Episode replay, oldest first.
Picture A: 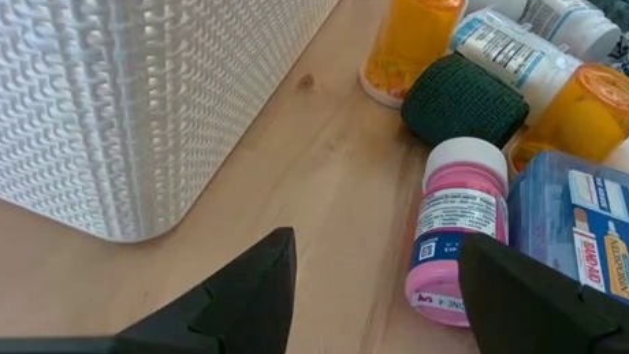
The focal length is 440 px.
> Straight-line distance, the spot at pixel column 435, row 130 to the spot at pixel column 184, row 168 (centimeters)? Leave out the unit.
13.4
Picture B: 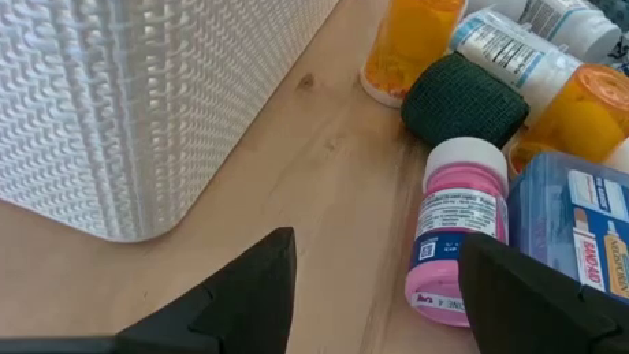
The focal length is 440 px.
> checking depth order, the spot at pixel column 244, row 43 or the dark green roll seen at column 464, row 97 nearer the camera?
spot at pixel column 244, row 43
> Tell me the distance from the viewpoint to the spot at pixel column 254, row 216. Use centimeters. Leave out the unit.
18.2
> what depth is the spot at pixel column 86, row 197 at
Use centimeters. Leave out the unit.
14.6
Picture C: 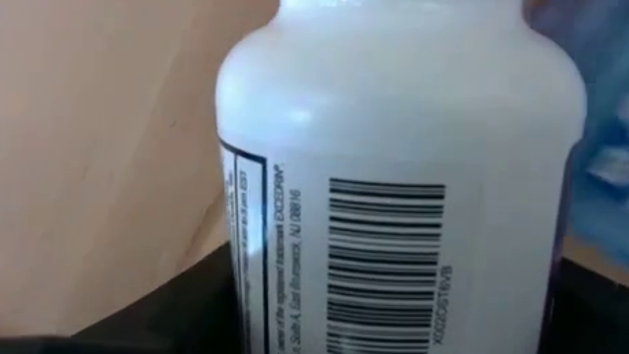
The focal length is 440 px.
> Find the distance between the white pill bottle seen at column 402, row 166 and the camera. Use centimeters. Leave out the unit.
5.5
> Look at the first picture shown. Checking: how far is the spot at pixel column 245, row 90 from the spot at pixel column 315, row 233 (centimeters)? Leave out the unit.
6.4
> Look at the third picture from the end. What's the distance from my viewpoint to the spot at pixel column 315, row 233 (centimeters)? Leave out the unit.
18.3
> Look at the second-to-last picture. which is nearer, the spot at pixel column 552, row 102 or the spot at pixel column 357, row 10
spot at pixel column 552, row 102
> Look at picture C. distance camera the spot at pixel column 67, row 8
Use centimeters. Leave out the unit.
13.5
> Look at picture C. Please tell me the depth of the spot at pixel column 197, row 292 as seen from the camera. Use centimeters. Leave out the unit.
7.3
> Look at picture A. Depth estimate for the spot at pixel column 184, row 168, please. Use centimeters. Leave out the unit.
15.3
